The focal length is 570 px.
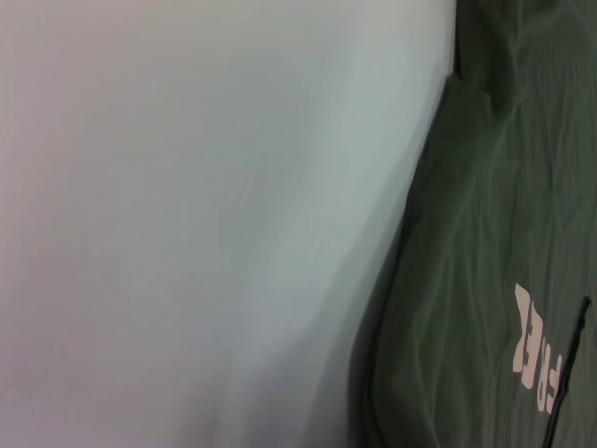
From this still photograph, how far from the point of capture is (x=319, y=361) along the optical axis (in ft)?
0.61

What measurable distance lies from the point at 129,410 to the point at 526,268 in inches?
11.98

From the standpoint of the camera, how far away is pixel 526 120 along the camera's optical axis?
0.37 metres

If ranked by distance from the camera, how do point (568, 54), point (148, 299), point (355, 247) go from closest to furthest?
point (148, 299)
point (355, 247)
point (568, 54)

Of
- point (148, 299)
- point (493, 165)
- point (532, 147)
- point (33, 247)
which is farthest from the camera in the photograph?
point (532, 147)

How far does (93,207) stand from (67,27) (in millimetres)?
37

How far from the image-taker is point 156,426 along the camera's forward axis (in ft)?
0.44

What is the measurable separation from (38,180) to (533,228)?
342mm

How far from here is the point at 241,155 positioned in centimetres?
15.7

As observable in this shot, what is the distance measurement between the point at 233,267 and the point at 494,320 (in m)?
0.21

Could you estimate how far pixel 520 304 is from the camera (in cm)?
35.4

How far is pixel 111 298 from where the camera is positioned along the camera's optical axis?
12.4 centimetres

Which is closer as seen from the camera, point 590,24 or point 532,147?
point 532,147

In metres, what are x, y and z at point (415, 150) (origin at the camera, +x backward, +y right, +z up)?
(-0.246, 0.053, 0.033)

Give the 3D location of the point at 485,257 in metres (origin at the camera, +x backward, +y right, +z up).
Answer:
(-0.296, 0.100, -0.015)

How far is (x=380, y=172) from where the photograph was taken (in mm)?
221

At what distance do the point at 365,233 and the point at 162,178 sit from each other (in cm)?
9.7

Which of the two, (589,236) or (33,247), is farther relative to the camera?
(589,236)

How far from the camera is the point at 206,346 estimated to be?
14.6 centimetres

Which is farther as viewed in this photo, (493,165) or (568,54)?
(568,54)

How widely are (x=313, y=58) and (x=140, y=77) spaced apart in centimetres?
7.2

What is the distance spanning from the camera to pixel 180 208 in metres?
0.14

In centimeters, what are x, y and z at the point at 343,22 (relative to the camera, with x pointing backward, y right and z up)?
(-20.0, 1.8, 7.2)
